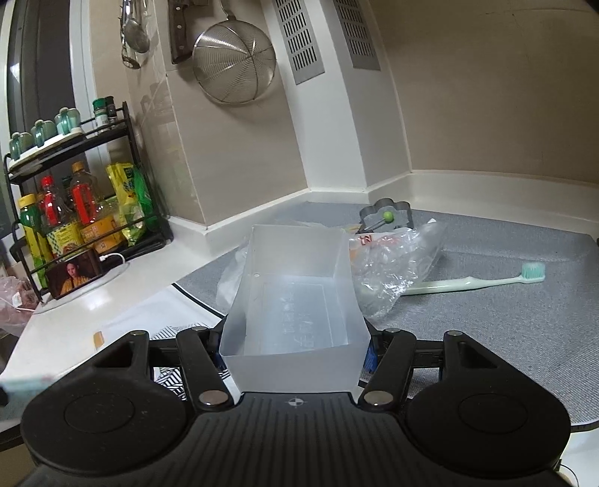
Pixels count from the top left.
Is the spot at pixel (216,458) nearer the camera than the spot at pixel (444,167), or is it the reverse?
Options: the spot at pixel (216,458) | the spot at pixel (444,167)

the spot at pixel (216,458)

does the camera sit more than 800 mm from the spot at pixel (393,25)
Options: No | Yes

No

How much distance separates the camera from the spot at pixel (166,53)?
Options: 167 mm | 341 mm | 698 mm

341 mm

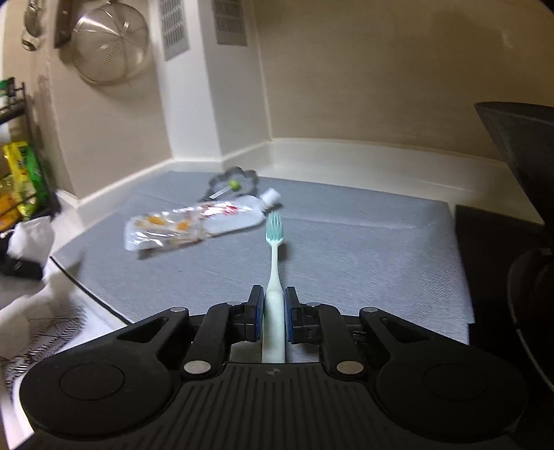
Is the spot at pixel (90,209) nearer the camera than the spot at pixel (77,261), or is it the reverse?
Options: the spot at pixel (90,209) | the spot at pixel (77,261)

the spot at pixel (77,261)

does the camera sit more than 650 mm from the spot at pixel (327,211)
Options: No | Yes

No

How much distance separates the camera from the spot at pixel (113,273)?
Options: 459 mm | 245 mm

245 mm

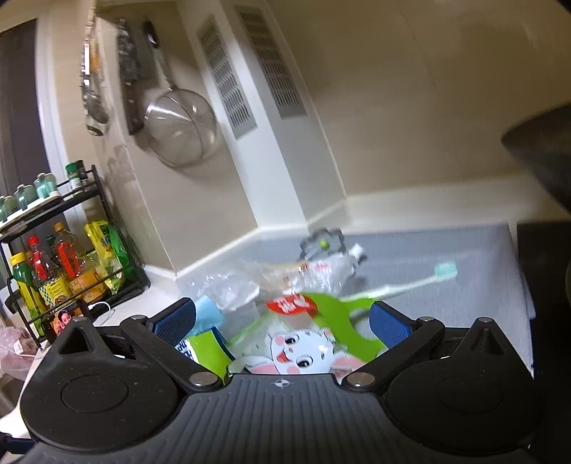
Is the spot at pixel (248,206) nearer the camera than the spot at pixel (388,129), or is it the reverse?
Options: the spot at pixel (388,129) | the spot at pixel (248,206)

the spot at pixel (388,129)

does the camera sit more than 250 mm from the spot at pixel (158,215)
Options: No | Yes

Yes

How much distance separates the camera from the spot at pixel (208,166)?
Options: 992 mm | 299 mm | 545 mm

545 mm

